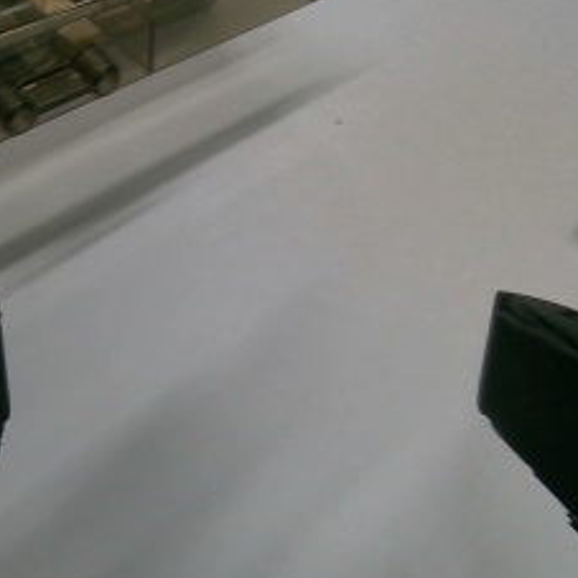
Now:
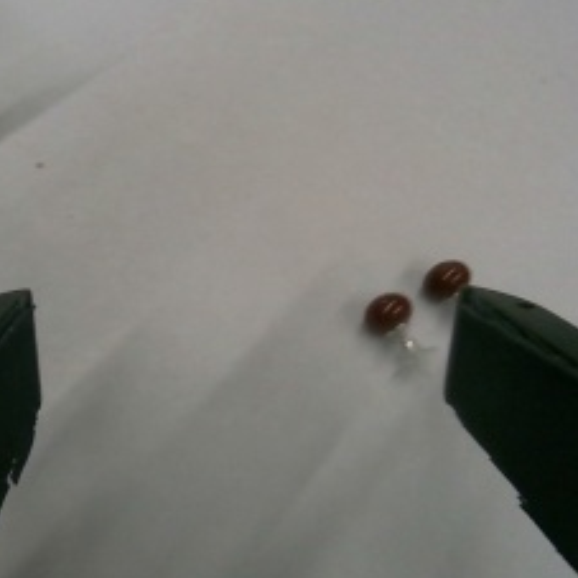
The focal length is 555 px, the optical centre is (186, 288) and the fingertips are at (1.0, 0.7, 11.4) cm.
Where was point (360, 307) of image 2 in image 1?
out of view
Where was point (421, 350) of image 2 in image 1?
out of view
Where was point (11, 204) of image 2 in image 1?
[322, 145]
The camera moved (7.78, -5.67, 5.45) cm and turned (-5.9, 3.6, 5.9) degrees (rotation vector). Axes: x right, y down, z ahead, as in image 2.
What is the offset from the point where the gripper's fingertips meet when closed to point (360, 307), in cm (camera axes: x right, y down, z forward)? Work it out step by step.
Match in image 1: out of view, so can't triangulate
Estimated depth: about 13.7 cm
Right of the camera = (x - centre x) * depth / focal length = (360 - 186) * 13.7 / 555 = 4.3 cm
Down from the camera = (y - centre y) * depth / focal length = (307 - 288) * 13.7 / 555 = 0.5 cm
From the fingertips = (right, down, depth) - fingertips = (4.3, 0.5, 13.7) - (1.0, 0.7, 11.4) = (3.3, -0.2, 2.3) cm
Between the fingers? no
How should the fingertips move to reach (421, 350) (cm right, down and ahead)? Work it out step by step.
Match in image 1: out of view, so can't triangulate
Estimated depth: about 13.2 cm
Right of the camera = (x - centre x) * depth / focal length = (421 - 186) * 13.2 / 555 = 5.6 cm
Down from the camera = (y - centre y) * depth / focal length = (350 - 288) * 13.2 / 555 = 1.5 cm
From the fingertips = (right, down, depth) - fingertips = (5.6, 1.5, 13.2) - (1.0, 0.7, 11.4) = (4.6, 0.8, 1.8) cm
Between the fingers? no
